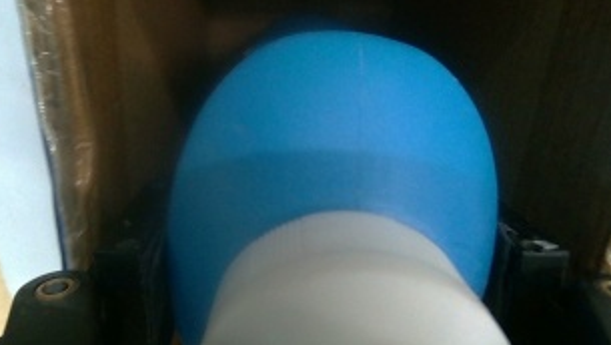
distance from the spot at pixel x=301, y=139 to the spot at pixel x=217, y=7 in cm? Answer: 16.8 cm.
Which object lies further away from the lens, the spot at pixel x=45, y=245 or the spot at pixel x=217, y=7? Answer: The spot at pixel x=45, y=245.
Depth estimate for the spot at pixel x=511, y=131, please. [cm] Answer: 11.1 cm.
